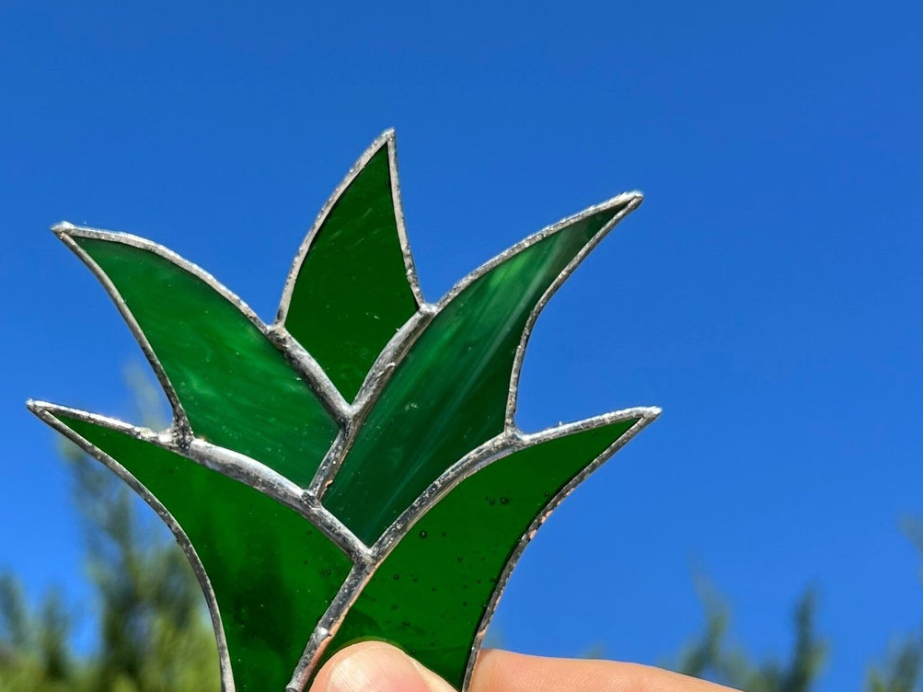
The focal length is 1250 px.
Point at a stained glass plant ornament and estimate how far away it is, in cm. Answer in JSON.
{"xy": [341, 451], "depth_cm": 16.5}
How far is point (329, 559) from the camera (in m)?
0.165
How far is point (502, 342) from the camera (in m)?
0.163
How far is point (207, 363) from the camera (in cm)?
16.5
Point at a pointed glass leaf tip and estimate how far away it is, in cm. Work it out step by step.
Location: (353, 272)
Opposite edges: (338, 389), (383, 134)
Span in the image = sqrt((383 - 338)^2 + (389 - 134)^2) = 259 px
Physical span ≈ 3.4 cm
Distance = focal length * physical span / span in the image = 1250 * 3.4 / 259 = 16.4 cm
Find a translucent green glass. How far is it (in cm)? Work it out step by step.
Location: (451, 383)
Opposite edges: (347, 524), (624, 202)
Span in the image = sqrt((624 - 347)^2 + (524 - 202)^2) = 425 px
Physical span ≈ 5.6 cm
Distance = focal length * physical span / span in the image = 1250 * 5.6 / 425 = 16.5 cm
